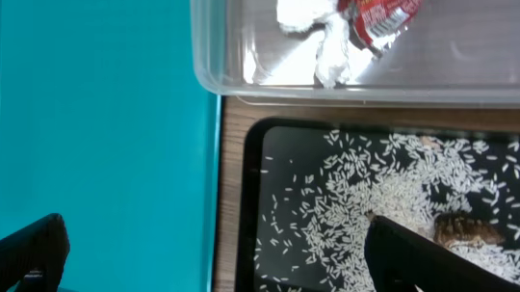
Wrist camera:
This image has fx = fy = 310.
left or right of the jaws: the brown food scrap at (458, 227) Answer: right
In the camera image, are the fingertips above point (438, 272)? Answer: yes
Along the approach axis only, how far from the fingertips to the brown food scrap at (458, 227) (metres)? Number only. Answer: 0.107
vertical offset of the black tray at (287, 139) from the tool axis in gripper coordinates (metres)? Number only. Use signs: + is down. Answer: 0.067
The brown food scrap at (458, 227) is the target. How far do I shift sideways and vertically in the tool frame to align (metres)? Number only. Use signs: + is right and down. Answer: [0.183, 0.101]
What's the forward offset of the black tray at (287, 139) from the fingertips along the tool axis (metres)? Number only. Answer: 0.182
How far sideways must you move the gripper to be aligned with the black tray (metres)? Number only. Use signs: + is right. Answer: 0.065
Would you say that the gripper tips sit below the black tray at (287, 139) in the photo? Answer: yes
